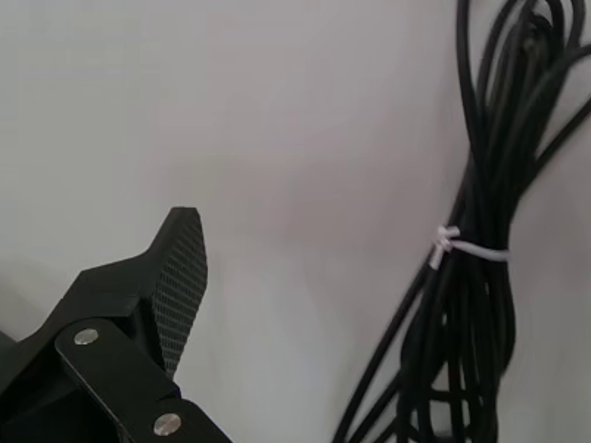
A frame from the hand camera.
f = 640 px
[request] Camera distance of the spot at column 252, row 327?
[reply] 193 millimetres
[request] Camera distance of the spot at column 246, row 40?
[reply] 189 millimetres
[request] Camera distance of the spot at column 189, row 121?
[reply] 196 millimetres
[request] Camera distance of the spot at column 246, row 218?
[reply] 192 millimetres
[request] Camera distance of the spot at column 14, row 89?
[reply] 214 millimetres
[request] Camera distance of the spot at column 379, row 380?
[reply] 182 millimetres
